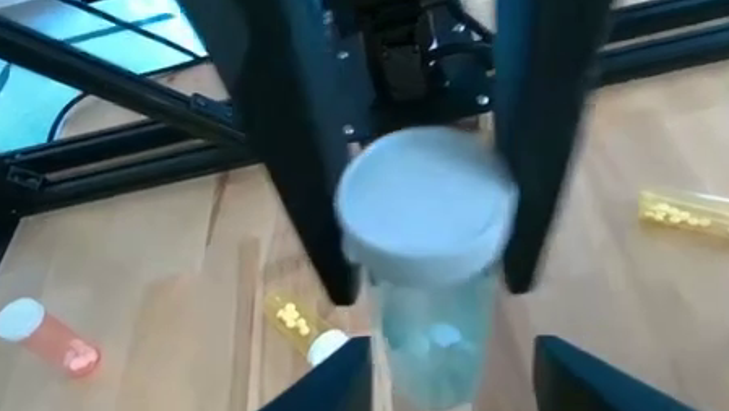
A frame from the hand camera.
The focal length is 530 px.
Q1. Side of the yellow bottle at column 698, row 211 with respect to the end effector: left or right?
A) left
B) right
A1. B

Q2. Side of the white cap at column 20, row 317 with respect to the end effector: left or right?
A) right
B) left
A2. B

Q3. How far must you still advance to be level with the yellow bottle at column 698, row 211?
A) 0.072 meters
B) 0.229 meters
C) 0.129 meters
A3. B

Q4. How far does the arm still need to advance before the fingertips are even with the white cap at column 20, row 317?
A) 0.179 meters
B) 0.467 meters
C) 0.290 meters
D) 0.111 meters
A4. A

